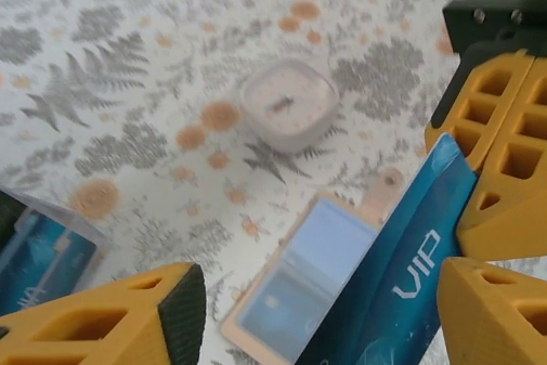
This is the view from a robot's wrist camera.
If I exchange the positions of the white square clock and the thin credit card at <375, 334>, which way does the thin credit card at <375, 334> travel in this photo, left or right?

left

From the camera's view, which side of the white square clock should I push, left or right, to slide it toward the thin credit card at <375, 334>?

left

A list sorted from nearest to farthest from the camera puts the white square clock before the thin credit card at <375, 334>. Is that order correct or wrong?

wrong

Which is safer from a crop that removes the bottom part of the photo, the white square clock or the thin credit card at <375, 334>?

the white square clock

